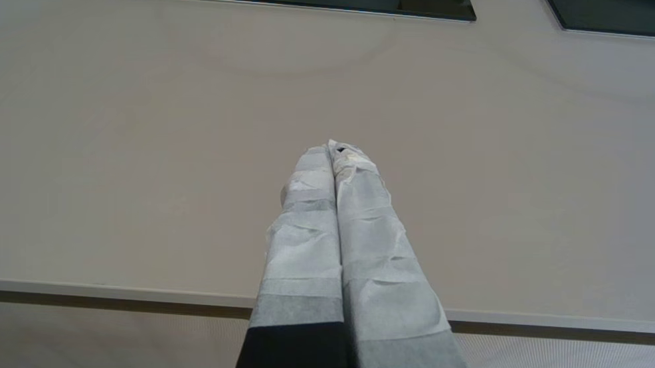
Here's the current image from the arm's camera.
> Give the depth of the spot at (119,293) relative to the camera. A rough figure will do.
Approx. 20 centimeters
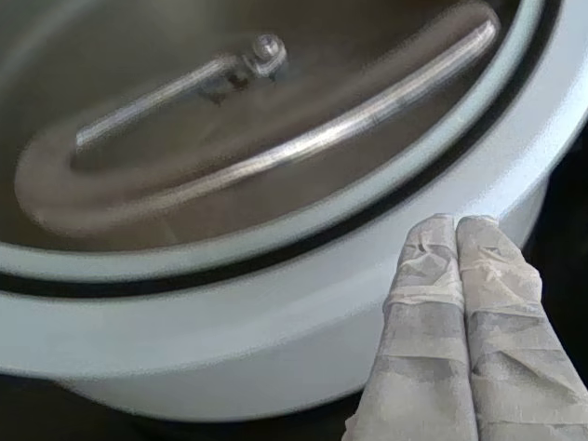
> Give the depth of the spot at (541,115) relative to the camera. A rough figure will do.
Approx. 19 centimeters
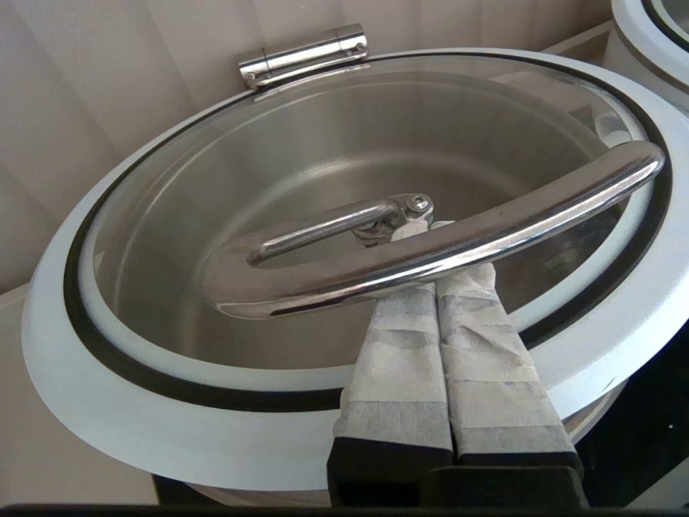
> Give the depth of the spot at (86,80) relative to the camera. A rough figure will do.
Approx. 39 centimeters
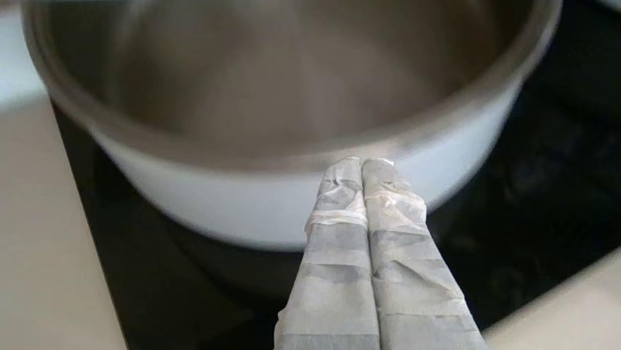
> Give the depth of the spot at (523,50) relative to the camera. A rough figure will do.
Approx. 24 centimeters
